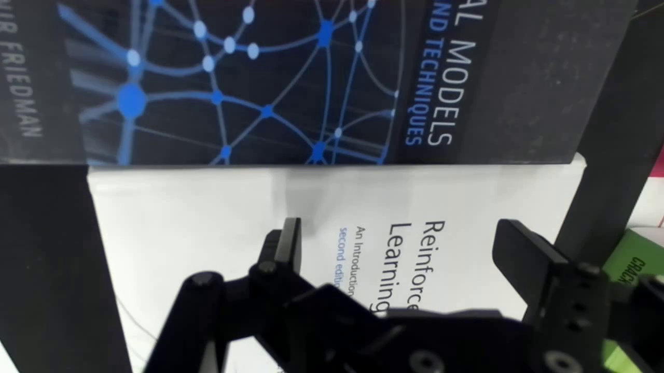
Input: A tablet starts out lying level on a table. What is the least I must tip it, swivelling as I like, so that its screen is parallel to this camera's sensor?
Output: 31°.
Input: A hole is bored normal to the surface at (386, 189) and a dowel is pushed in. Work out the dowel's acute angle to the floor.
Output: 87°.
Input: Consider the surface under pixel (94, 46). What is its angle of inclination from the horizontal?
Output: 2°.
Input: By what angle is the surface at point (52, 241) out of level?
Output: 0°.
